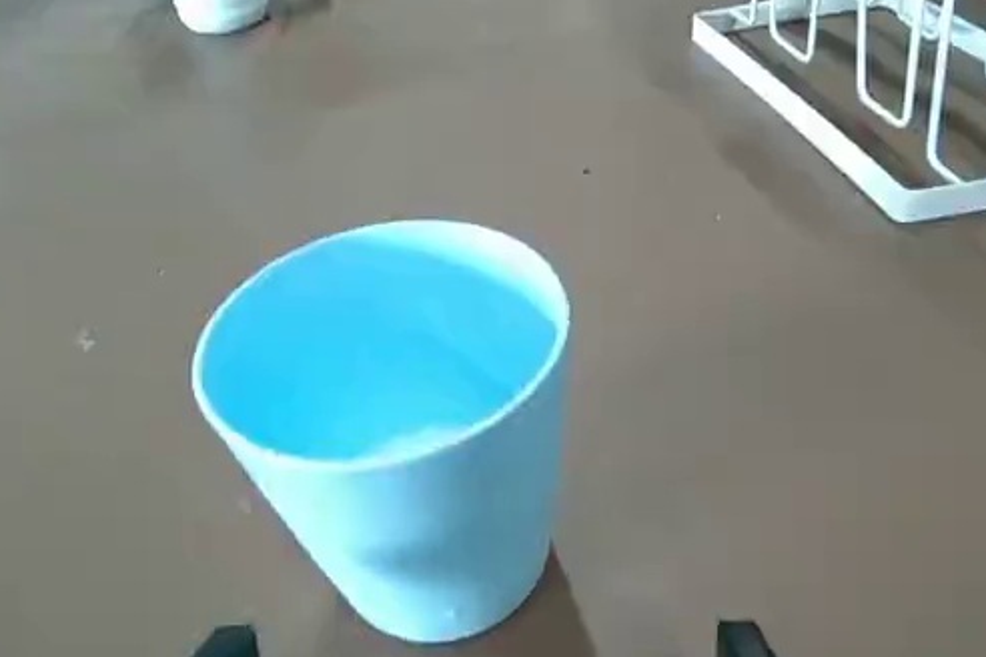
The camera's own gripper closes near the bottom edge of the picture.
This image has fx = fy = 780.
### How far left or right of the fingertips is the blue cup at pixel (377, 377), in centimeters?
left: 3.3

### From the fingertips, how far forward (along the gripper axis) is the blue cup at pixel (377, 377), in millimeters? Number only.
50

